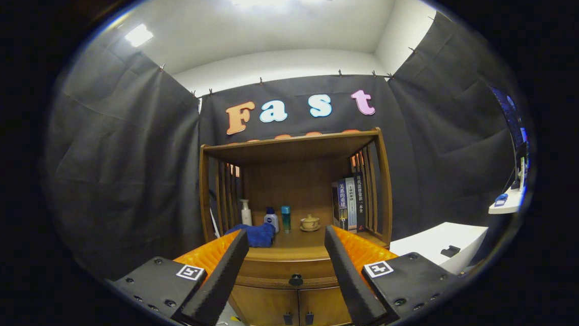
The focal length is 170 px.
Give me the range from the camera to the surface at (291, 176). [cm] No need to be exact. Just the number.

83

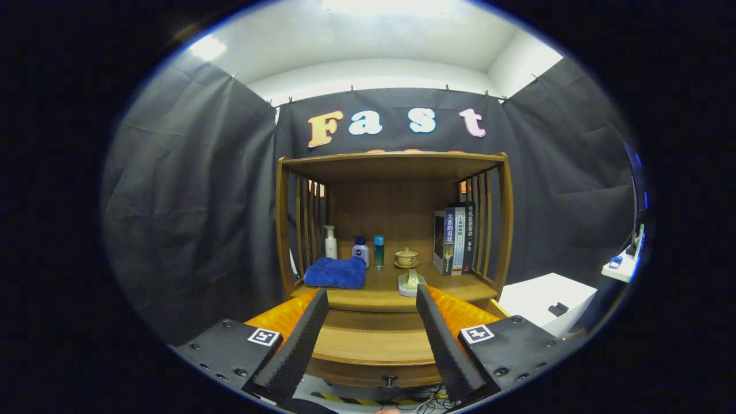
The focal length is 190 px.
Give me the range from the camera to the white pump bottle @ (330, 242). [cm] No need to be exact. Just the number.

72

